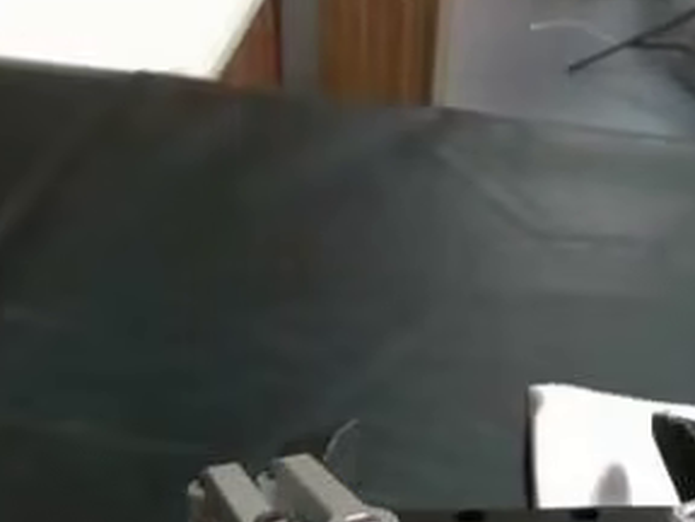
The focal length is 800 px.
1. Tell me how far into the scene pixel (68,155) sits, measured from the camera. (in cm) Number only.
34.5
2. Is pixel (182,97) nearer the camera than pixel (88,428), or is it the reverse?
pixel (88,428)
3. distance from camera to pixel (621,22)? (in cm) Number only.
253.6
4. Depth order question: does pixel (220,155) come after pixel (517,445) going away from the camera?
yep
